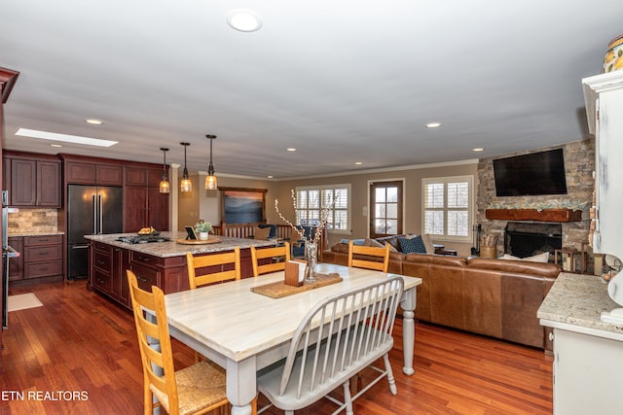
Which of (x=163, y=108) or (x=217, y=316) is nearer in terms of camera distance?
(x=217, y=316)

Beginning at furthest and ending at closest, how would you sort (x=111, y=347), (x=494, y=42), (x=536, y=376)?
(x=111, y=347) > (x=536, y=376) > (x=494, y=42)

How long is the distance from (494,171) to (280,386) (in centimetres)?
608

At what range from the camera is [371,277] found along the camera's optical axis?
8.53 ft

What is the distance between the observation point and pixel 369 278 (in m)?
2.56

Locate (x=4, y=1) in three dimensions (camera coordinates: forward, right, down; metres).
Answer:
(1.52, -1.42, -0.95)

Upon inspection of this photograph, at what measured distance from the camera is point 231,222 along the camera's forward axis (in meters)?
9.38

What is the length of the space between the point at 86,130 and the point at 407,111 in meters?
3.75

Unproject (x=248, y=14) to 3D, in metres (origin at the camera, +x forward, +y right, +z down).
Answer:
(1.63, -0.31, -0.96)

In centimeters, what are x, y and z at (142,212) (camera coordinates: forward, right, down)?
(651, -333, 10)

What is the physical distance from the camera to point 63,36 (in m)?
1.84

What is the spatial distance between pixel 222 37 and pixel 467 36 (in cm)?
138

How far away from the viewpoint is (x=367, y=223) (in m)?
8.49

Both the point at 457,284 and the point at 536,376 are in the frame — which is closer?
the point at 536,376

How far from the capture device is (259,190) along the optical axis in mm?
10109

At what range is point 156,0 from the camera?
152cm

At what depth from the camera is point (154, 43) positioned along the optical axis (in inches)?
75.3

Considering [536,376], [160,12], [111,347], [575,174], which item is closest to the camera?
[160,12]

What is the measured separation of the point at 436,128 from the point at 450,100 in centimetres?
109

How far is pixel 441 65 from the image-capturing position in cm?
223

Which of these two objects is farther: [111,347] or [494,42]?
[111,347]

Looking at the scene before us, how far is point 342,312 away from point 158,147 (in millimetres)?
4409

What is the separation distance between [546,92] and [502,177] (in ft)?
11.8
